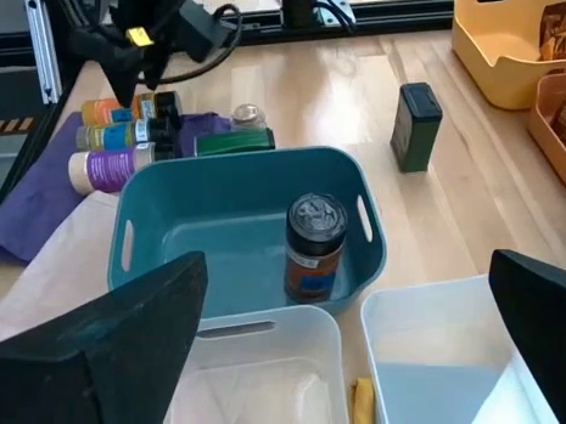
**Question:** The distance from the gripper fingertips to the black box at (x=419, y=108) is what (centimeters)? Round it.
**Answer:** 33 centimeters

